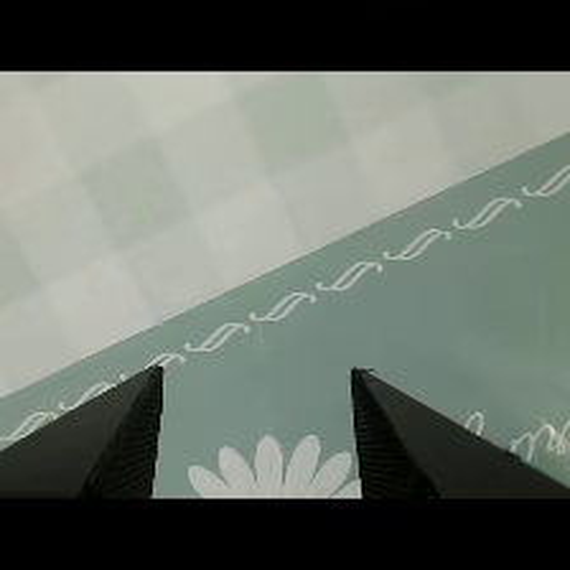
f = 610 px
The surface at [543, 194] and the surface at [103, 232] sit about 204mm from each other.
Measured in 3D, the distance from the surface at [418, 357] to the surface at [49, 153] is 197mm.
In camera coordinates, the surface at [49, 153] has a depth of 273mm.
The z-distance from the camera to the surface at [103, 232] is 281mm.
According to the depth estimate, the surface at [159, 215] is 280mm from the camera.
